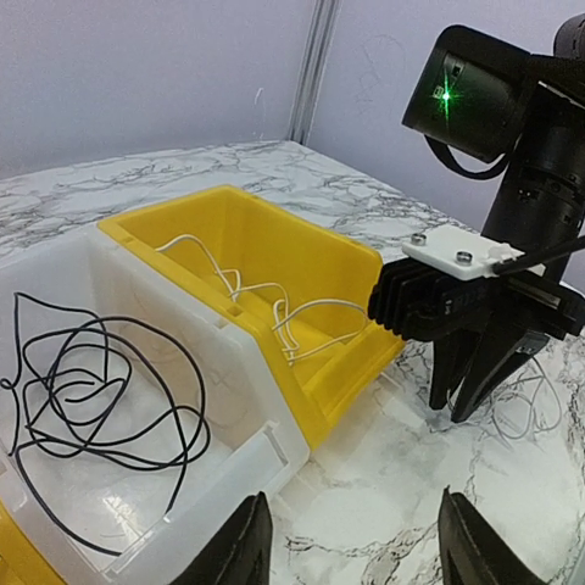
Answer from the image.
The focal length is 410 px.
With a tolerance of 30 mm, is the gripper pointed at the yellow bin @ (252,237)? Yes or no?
no
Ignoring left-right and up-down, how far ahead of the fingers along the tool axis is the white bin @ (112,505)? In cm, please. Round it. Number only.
4
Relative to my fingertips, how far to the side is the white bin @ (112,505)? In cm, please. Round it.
12 to the left
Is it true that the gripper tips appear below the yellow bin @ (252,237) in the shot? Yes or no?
yes
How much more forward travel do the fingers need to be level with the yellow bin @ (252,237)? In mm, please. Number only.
234
